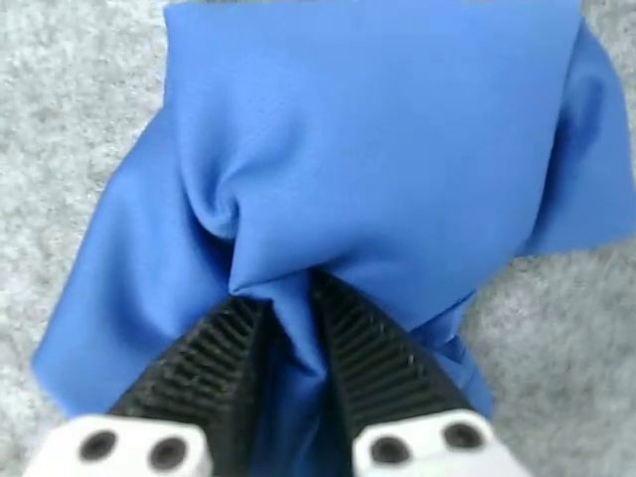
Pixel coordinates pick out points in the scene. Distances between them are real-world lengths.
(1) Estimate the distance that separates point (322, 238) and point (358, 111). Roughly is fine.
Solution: 3 cm
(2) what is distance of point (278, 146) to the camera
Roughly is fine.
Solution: 11 cm
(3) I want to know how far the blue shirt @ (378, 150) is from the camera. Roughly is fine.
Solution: 11 cm
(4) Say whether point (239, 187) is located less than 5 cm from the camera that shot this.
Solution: no
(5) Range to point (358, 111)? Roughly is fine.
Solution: 11 cm
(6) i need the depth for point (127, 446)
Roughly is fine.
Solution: 7 cm
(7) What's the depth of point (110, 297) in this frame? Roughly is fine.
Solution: 12 cm
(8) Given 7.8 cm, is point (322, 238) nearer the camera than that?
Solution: no
